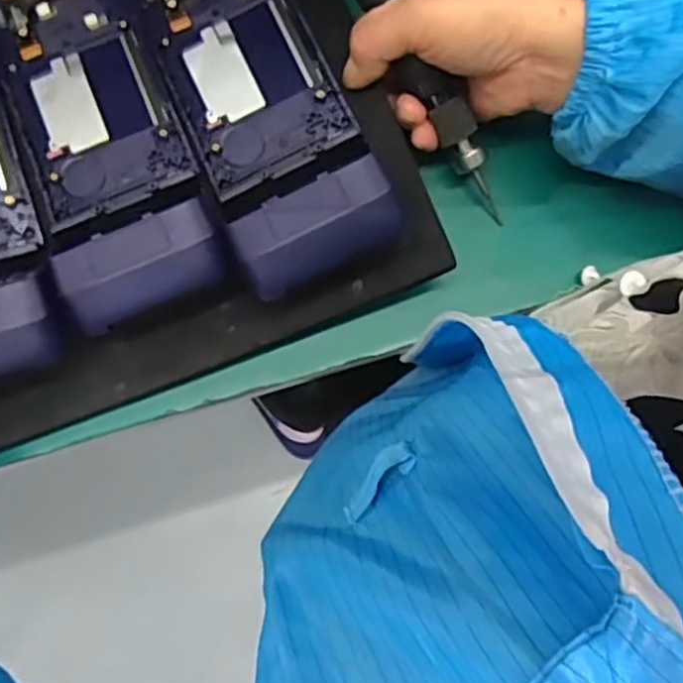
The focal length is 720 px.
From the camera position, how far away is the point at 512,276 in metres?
0.416

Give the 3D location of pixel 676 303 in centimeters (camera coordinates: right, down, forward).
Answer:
(11.9, -1.3, 25.7)

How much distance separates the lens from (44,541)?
1.066m

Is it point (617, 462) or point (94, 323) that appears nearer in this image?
point (617, 462)

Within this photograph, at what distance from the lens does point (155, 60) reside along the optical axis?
39.4cm

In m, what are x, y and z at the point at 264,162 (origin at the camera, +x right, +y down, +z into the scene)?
(-0.041, -0.095, 0.379)

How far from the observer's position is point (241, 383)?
391mm

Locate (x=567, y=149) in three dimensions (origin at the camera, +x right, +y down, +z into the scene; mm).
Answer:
(119, -102, 380)

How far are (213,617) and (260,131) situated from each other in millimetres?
912

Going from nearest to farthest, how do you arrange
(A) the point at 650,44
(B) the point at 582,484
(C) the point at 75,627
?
(B) the point at 582,484 → (A) the point at 650,44 → (C) the point at 75,627

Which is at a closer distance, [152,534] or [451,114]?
[451,114]

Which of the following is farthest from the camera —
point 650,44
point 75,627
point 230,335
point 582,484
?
point 75,627

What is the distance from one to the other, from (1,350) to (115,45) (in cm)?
18.5

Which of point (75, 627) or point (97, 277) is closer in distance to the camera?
point (97, 277)

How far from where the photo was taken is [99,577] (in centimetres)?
108.1

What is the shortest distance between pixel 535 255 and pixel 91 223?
9.61 inches

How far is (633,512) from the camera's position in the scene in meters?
0.161

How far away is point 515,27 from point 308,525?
0.244 metres

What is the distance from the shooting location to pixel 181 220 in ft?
1.090

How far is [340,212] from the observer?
32.2cm

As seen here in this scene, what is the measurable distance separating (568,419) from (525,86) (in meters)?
0.228

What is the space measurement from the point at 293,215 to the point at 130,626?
3.060 ft

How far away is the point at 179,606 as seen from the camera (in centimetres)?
110.0
